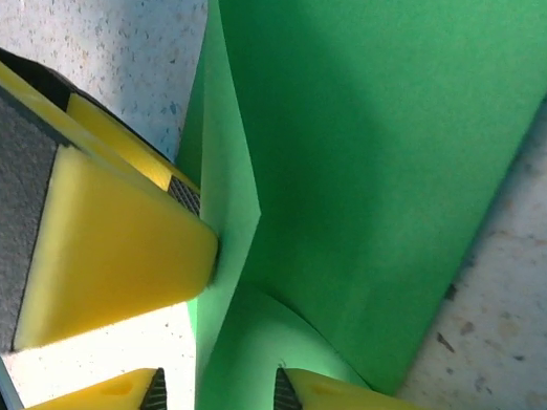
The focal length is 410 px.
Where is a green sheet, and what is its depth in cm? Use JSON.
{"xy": [388, 95], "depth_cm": 8.4}
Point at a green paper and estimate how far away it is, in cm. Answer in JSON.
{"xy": [265, 337], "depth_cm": 11.1}
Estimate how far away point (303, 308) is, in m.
0.104
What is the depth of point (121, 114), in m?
0.173
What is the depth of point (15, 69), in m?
0.114
